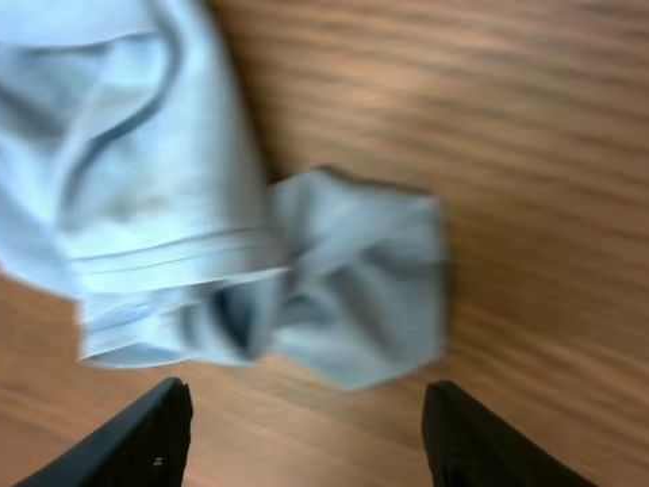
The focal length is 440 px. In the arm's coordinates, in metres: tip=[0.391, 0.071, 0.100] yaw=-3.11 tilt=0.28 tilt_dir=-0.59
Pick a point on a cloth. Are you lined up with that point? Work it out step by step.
Cloth: pixel (61, 108)
Going straight down, the gripper lands at: (362, 259)
Gap right in the image ≈ -0.144 m
Gap up in the image ≈ 0.066 m
Image right, in the arm's axes = (cos(yaw), sin(yaw)) = (cos(-3.11), sin(-3.11)) = (-1.000, -0.032)
Image up, in the arm's axes = (-sin(yaw), cos(yaw)) = (0.032, -1.000)
Move = gap right × image right + gap up × image up = -0.144 × (-1.000, -0.032) + 0.066 × (0.032, -1.000) = (0.146, -0.061) m
Target = tip + move = (0.391, 0.071) + (0.146, -0.061) = (0.537, 0.010) m
Length of the move = √(0.146² + (-0.061)²) = 0.158 m
Lined up (within 0.02 m)? 0.158 ≥ 0.02, so no
